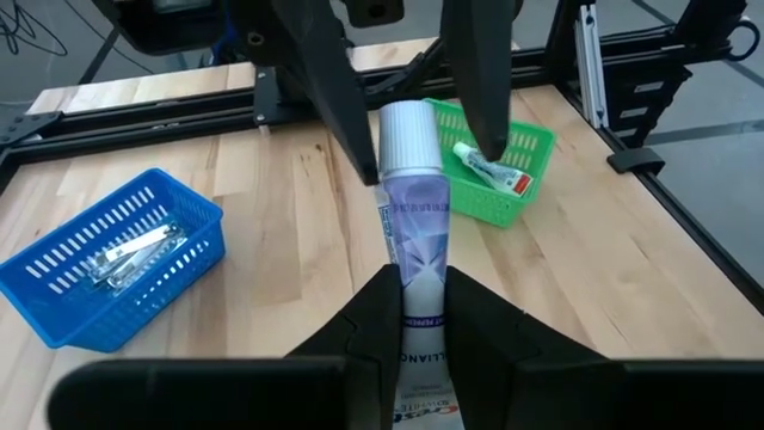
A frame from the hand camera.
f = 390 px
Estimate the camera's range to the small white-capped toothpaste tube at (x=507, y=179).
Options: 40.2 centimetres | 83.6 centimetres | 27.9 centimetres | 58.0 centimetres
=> 40.2 centimetres
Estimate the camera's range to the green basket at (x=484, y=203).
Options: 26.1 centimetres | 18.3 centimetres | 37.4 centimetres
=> 37.4 centimetres
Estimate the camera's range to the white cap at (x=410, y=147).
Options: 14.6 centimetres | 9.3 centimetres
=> 9.3 centimetres
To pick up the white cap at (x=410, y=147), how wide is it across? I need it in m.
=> 0.014 metres
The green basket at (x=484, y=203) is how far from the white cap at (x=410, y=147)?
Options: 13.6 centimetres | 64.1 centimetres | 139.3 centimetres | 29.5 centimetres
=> 29.5 centimetres
